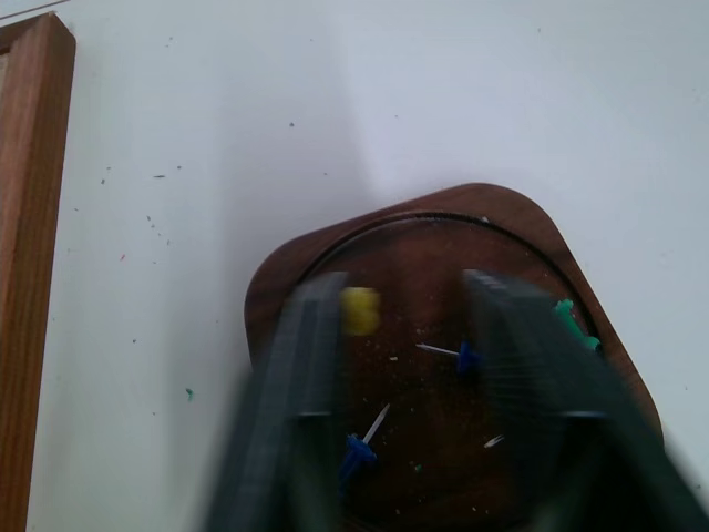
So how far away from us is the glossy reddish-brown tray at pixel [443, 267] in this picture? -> 4.9 inches
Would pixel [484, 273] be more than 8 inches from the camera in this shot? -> no
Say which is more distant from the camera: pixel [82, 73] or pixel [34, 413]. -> pixel [82, 73]
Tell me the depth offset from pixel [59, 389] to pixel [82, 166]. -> 1.5 inches
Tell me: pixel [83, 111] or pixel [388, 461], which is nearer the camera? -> pixel [388, 461]
